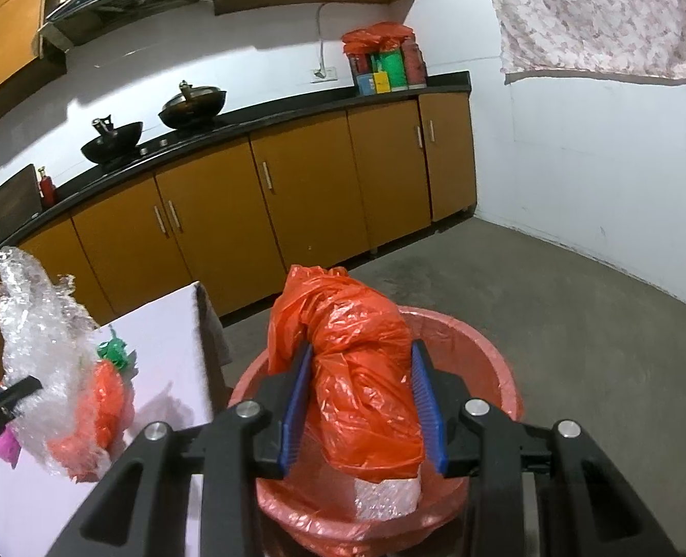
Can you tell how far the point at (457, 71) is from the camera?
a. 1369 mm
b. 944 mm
a

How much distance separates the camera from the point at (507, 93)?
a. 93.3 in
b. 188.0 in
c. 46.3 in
c

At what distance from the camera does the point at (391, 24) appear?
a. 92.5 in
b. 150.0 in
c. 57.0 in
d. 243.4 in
c

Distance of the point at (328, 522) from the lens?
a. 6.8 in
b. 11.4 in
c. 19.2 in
a

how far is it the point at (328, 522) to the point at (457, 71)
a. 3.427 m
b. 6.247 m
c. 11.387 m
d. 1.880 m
d

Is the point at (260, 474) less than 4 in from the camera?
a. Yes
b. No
a

